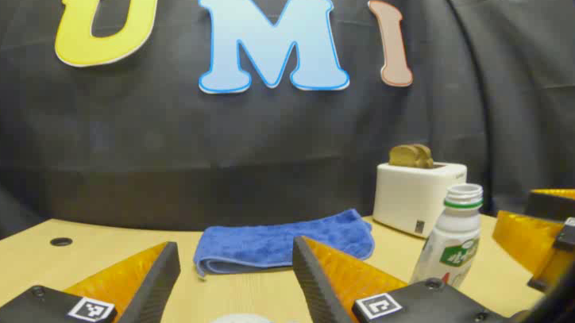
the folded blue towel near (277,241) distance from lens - 53.4cm.
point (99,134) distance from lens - 56.6cm.
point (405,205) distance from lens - 58.3cm.
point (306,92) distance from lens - 70.0cm.
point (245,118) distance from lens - 66.7cm.
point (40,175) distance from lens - 51.6cm.
